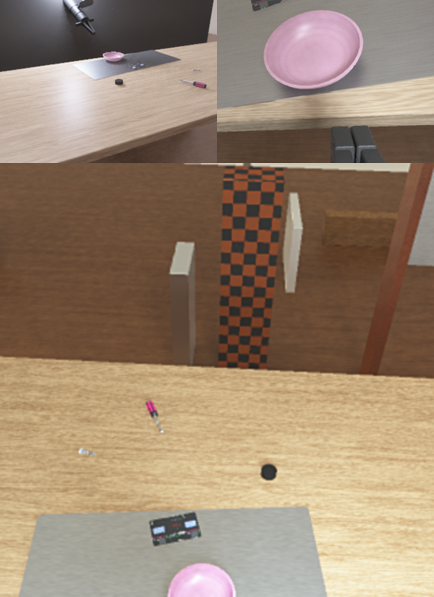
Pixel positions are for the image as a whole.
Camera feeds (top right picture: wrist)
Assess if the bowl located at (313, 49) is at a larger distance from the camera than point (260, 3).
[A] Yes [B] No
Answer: B
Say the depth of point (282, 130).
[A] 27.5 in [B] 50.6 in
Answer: B
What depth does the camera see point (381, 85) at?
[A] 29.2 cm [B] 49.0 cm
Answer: A
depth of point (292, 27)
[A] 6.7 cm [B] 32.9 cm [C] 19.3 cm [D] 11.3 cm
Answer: B
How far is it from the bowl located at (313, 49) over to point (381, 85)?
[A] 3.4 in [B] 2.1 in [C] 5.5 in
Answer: A
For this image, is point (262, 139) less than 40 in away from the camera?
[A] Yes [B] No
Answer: B
